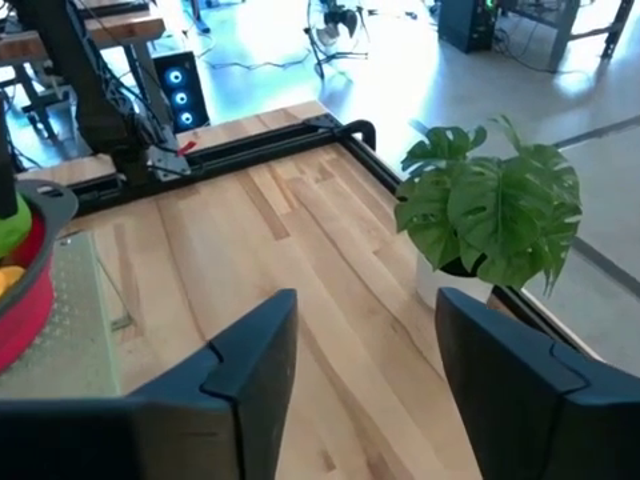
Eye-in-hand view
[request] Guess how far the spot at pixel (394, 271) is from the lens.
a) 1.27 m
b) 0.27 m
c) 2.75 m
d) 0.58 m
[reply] d)
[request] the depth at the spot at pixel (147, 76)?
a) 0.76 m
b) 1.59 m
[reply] b)
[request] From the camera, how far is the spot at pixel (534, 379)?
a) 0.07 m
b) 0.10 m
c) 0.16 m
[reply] a)
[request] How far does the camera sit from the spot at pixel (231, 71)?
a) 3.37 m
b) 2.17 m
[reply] a)
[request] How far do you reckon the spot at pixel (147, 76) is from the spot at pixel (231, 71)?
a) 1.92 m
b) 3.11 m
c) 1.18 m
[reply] a)
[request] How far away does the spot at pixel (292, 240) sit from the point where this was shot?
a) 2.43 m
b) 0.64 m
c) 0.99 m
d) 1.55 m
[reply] b)
